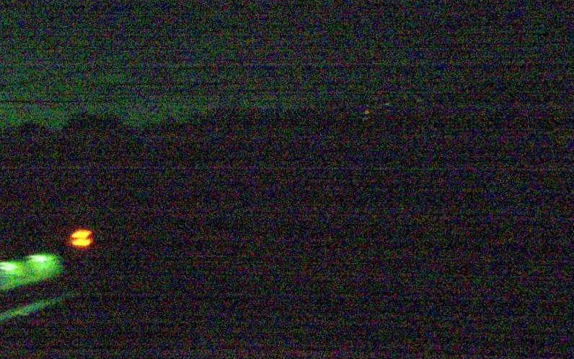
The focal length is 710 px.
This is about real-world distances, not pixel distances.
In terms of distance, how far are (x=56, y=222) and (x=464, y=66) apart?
18126 mm

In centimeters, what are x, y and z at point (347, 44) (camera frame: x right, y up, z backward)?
(143, 327, -1824)

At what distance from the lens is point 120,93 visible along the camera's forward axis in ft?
79.9

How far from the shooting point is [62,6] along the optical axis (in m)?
27.3

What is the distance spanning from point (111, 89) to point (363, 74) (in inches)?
396

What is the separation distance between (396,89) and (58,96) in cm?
1296

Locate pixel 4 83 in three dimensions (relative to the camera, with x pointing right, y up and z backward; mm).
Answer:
(-10133, 3281, -24068)

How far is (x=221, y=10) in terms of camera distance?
23.9m

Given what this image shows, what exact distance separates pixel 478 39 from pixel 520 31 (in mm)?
5854

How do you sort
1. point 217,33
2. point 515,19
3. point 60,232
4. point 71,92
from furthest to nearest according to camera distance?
point 71,92, point 217,33, point 515,19, point 60,232

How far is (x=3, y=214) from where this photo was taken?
2887 mm

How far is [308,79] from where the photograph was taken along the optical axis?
67.3 ft

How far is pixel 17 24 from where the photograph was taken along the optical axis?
28528 mm

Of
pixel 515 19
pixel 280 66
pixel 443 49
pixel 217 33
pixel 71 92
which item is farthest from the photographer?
pixel 71 92

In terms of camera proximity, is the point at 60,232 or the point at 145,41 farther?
the point at 145,41

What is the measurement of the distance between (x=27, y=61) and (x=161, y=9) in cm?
769

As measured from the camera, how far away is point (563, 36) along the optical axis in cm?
1891

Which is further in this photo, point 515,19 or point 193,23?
point 193,23

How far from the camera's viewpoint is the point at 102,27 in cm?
2586

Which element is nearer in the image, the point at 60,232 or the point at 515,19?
the point at 60,232

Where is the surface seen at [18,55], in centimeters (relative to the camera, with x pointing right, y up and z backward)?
(-955, 423, -2390)

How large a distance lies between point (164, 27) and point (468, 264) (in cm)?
1812

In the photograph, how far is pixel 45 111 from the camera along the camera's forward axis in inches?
915
